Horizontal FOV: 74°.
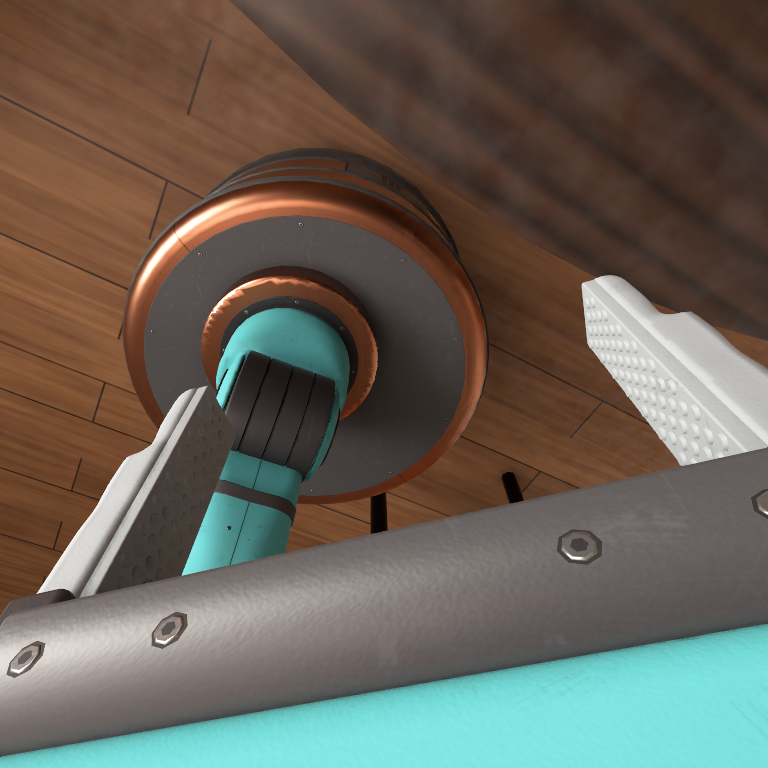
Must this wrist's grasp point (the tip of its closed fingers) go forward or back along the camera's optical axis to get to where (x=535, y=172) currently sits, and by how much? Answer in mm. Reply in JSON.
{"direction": "forward", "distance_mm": 200}

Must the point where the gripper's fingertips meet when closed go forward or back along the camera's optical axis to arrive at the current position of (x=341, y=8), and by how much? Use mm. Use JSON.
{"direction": "forward", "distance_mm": 150}

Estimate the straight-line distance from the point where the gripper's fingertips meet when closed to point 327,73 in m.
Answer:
0.257

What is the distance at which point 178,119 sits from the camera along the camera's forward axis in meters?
1.024

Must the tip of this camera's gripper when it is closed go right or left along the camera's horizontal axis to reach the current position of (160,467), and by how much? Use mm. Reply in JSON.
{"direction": "left", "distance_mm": 57}

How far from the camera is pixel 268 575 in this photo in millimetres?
66

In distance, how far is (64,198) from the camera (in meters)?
1.095

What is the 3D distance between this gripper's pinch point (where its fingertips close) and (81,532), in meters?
0.089

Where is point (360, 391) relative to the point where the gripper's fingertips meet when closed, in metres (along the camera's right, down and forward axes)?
(-0.039, 0.017, 0.635)

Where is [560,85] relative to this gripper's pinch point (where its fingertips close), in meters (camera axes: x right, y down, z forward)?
(0.109, -0.184, 0.173)

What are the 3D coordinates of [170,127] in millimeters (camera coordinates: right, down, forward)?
(-430, -516, 1031)

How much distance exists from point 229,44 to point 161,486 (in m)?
1.097

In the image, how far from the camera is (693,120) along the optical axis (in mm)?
338

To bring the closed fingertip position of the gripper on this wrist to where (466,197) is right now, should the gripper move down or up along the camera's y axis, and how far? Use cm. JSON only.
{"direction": "up", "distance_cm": 12.7}

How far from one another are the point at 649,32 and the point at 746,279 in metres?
0.197

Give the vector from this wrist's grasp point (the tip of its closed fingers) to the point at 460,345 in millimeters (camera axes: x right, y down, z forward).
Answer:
(117, -55, 653)

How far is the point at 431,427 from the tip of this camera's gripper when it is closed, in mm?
741

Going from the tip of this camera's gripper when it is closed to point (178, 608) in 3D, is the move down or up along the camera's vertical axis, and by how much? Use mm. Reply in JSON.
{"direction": "down", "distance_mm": 35}

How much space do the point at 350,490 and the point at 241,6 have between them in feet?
2.544

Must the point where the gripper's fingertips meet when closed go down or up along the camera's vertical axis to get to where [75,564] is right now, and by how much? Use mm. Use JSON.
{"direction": "down", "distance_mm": 41}
